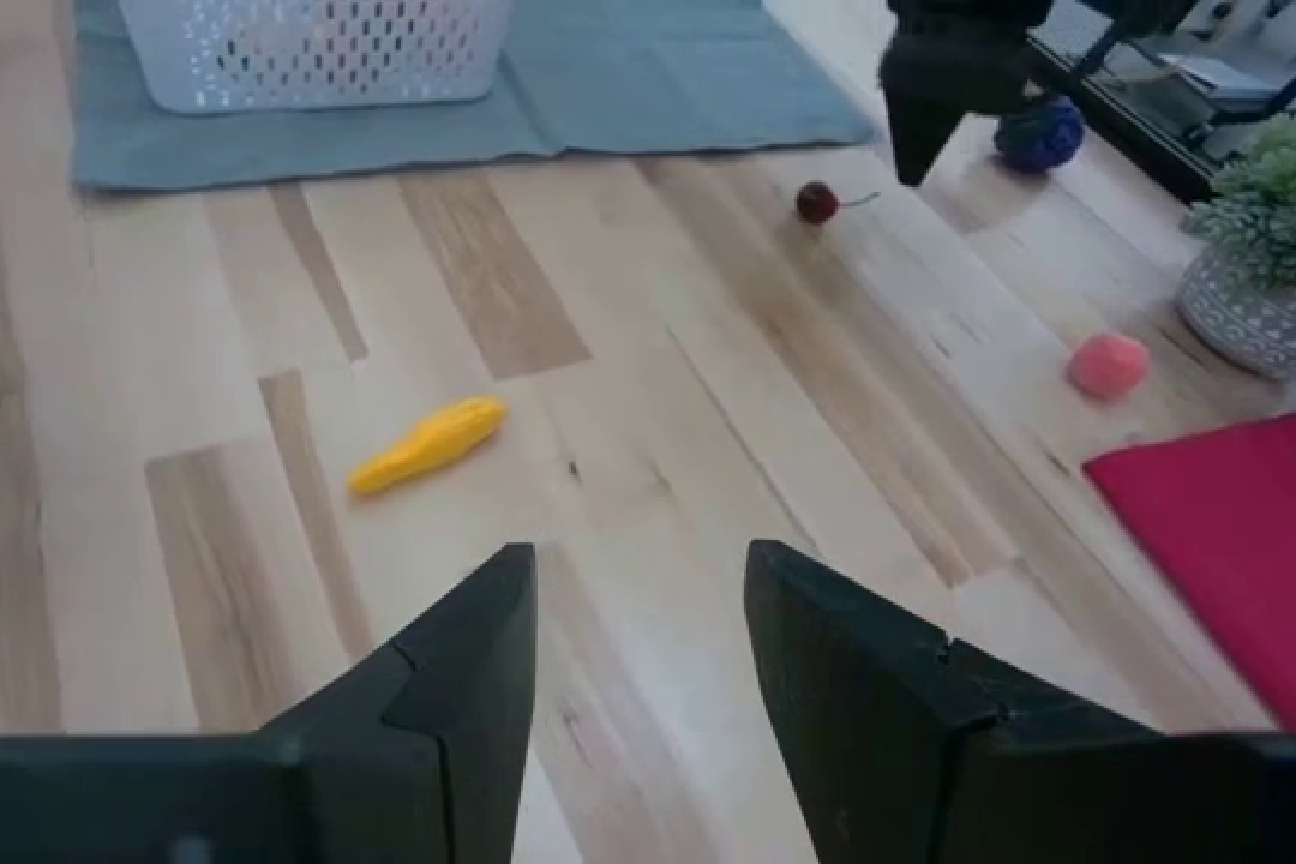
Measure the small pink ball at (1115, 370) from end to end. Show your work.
Real span ≈ 3.1 cm
Endpoints: (1086, 341), (1132, 387)
Span in pixels = sqrt((1132 - 1086)^2 + (387 - 341)^2) = 65 px
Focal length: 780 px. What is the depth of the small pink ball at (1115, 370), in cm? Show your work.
Depth = focal length * real span / span in pixels = 780 * 3.1 / 65 = 37.2 cm
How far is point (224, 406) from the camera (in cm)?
28.2
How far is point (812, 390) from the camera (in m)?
0.352
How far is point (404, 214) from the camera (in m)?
0.364
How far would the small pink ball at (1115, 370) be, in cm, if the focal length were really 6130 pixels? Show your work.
Depth = focal length * real span / span in pixels = 6130 * 3.1 / 65 = 292.4 cm
